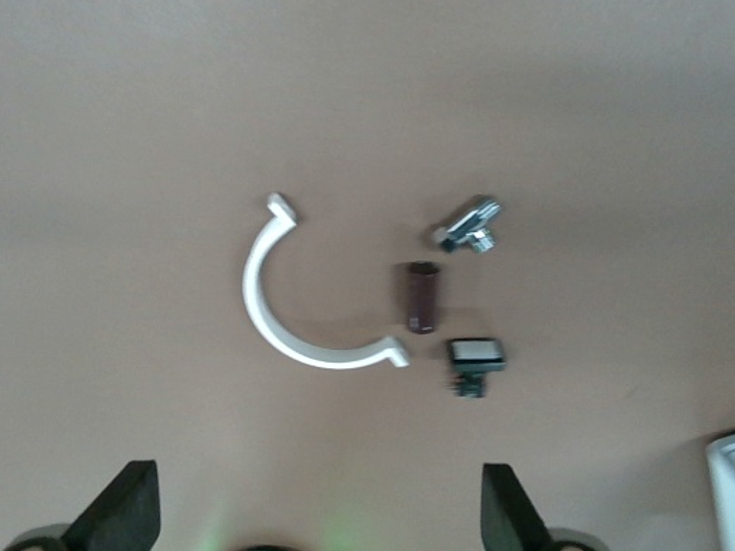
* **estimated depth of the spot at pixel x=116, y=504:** 4.8 inches
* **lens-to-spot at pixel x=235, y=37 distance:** 16.7 inches
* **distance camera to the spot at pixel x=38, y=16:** 16.4 inches
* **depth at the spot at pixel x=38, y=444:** 23.1 inches
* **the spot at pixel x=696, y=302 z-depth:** 20.7 inches
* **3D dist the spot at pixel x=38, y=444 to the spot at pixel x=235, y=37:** 18.9 inches
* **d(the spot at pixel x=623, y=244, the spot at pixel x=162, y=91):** 16.5 inches
